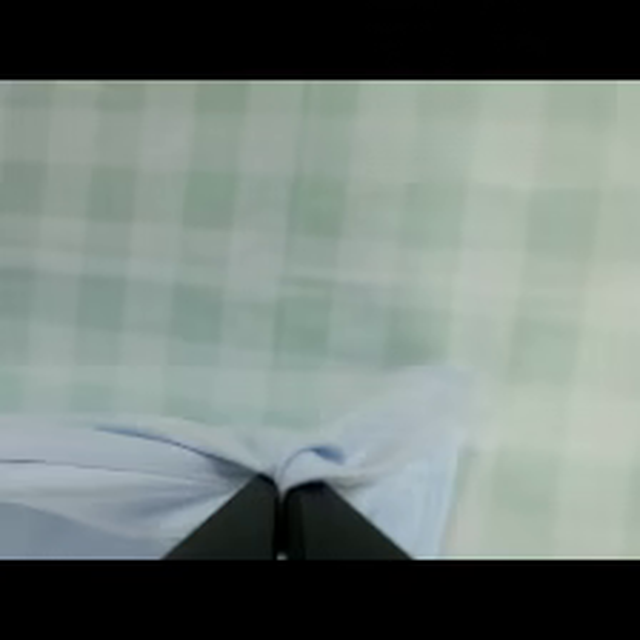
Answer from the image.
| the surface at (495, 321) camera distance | 43.2 cm |
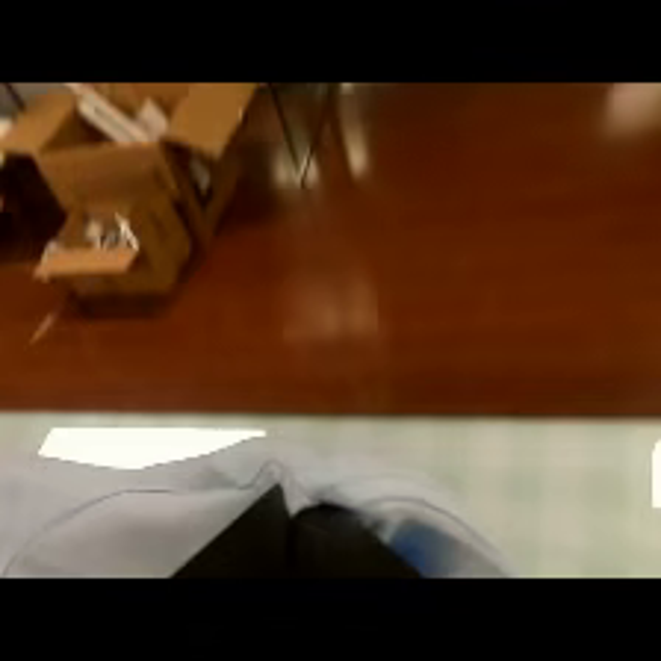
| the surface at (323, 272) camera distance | 209.1 cm |
